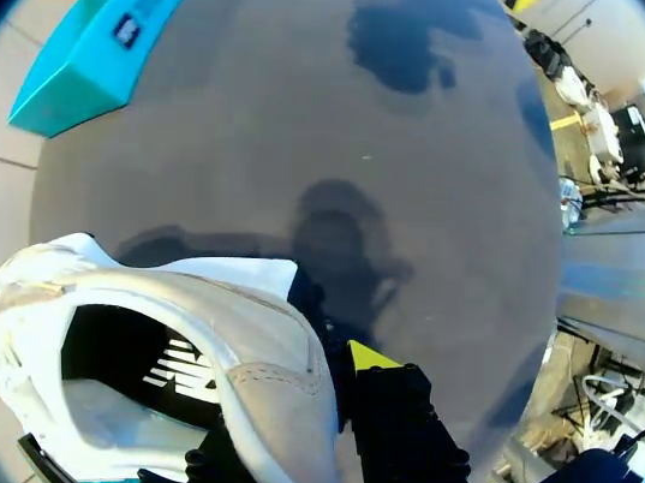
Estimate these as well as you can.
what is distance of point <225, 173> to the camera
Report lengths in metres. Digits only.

0.248

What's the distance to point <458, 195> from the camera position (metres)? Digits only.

0.247

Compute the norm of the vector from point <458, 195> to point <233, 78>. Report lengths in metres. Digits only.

0.296

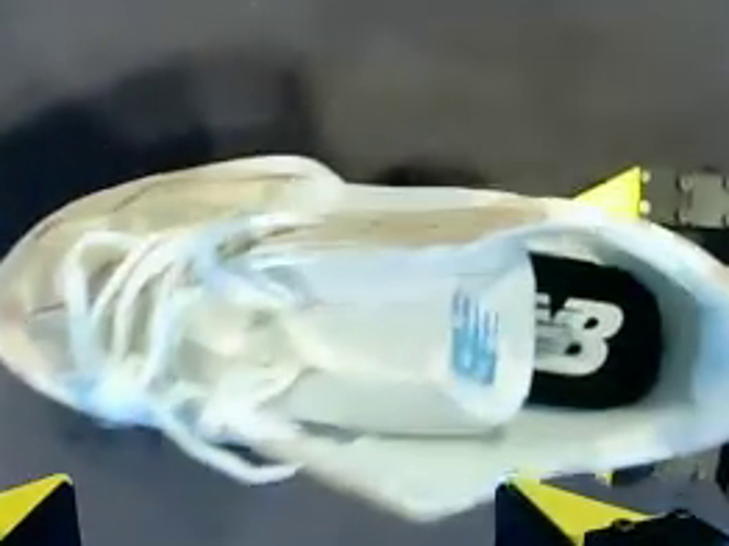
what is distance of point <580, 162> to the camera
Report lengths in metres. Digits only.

0.251

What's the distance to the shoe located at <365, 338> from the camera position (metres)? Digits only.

0.166

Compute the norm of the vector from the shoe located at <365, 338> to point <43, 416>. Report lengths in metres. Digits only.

0.192

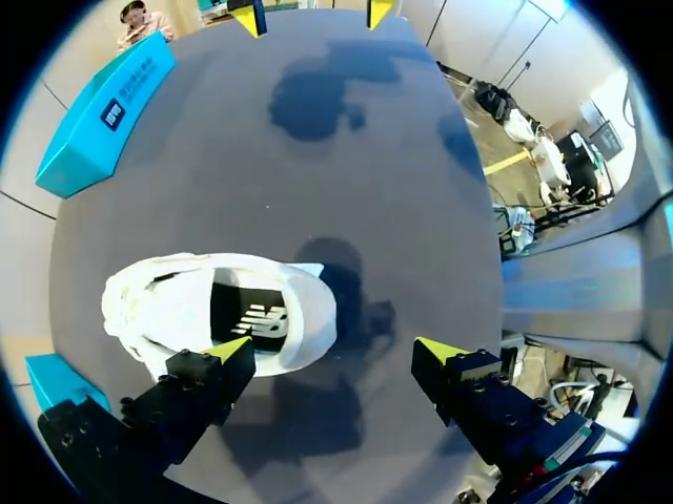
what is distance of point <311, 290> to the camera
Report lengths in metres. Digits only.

0.134

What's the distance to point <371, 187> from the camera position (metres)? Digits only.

0.249

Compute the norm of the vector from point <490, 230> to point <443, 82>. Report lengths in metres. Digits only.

0.321

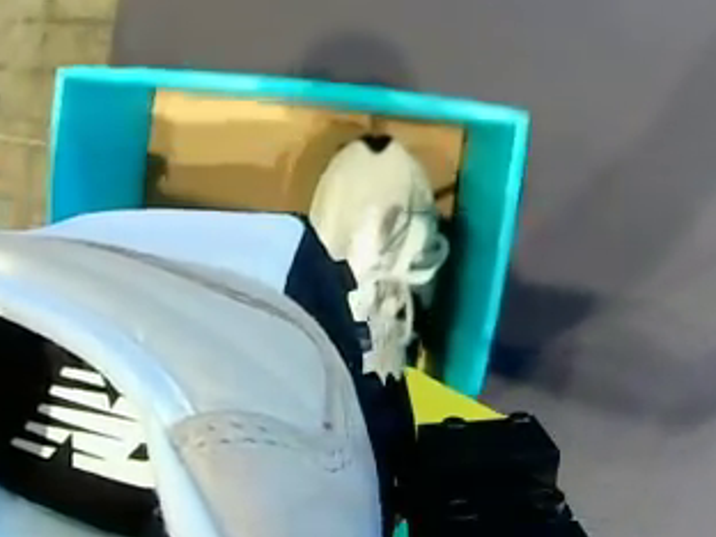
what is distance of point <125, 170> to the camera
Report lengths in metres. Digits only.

0.366

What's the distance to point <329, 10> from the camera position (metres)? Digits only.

0.370

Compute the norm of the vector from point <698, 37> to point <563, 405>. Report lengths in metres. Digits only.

0.411

